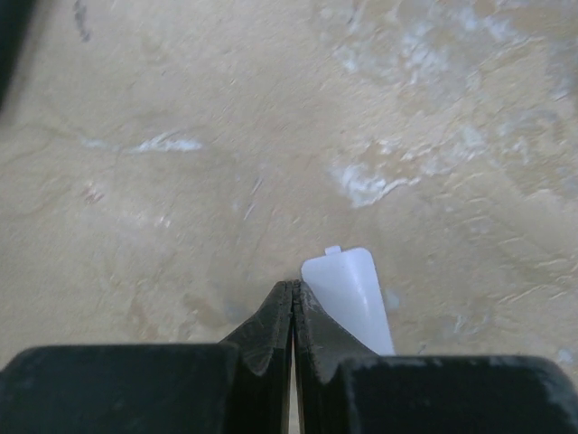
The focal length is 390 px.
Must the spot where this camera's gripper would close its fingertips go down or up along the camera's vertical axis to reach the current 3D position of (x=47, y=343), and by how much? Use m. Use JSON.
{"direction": "down", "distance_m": 0.023}

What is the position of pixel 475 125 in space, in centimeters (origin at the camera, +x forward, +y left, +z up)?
(13.9, -6.7, 3.3)

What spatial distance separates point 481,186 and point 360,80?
0.193 feet

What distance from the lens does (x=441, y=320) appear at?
153 millimetres

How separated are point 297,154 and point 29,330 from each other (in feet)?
0.423

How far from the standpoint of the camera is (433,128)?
0.457 feet

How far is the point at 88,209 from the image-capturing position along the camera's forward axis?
148 millimetres

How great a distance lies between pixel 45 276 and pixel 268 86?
0.113 meters

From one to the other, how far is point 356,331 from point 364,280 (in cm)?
2.0

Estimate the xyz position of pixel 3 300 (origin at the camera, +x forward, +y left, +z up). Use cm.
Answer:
(15.6, 11.4, -3.3)

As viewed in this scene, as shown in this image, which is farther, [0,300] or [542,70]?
[0,300]

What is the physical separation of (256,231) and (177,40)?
72mm

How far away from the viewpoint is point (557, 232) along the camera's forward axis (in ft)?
0.477

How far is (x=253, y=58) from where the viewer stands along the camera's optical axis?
136 mm

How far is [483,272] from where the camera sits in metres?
0.149

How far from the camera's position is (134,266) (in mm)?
152

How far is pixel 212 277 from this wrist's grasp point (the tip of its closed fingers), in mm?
32

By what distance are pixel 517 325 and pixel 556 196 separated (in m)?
0.052

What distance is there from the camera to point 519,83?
0.135m

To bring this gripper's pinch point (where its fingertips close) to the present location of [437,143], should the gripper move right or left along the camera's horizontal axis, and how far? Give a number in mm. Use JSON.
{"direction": "right", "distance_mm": 52}

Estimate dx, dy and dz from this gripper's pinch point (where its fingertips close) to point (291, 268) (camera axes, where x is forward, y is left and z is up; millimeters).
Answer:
(3, 1, 8)

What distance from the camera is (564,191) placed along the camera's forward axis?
142 mm

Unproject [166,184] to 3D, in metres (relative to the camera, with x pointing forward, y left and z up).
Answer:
(0.146, 0.045, 0.012)

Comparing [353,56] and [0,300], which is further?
[0,300]
